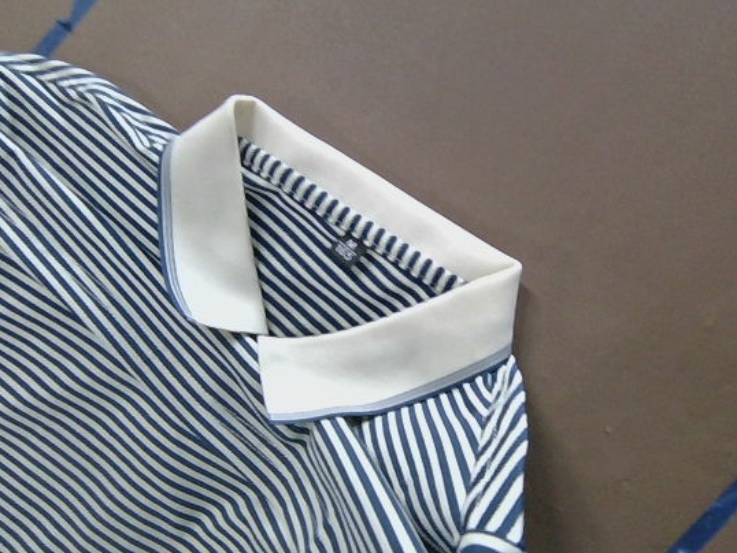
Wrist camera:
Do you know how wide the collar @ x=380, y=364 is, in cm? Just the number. 10.3
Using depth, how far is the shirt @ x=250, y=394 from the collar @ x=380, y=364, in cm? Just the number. 6.5
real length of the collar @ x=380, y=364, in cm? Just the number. 16.4
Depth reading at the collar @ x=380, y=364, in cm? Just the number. 27.5
